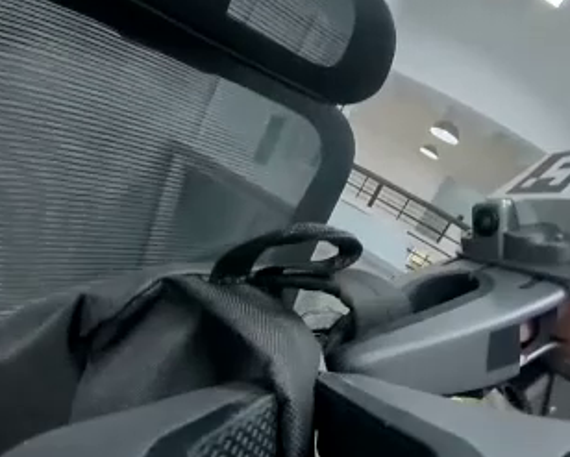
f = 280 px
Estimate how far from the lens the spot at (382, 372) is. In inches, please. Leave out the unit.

3.6

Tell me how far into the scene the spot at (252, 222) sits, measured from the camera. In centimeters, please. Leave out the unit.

36.6

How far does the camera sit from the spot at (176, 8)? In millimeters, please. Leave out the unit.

185

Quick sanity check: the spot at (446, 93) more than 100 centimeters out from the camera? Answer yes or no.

yes

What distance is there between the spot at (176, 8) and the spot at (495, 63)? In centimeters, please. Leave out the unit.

336.4

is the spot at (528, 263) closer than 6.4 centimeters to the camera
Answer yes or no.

no

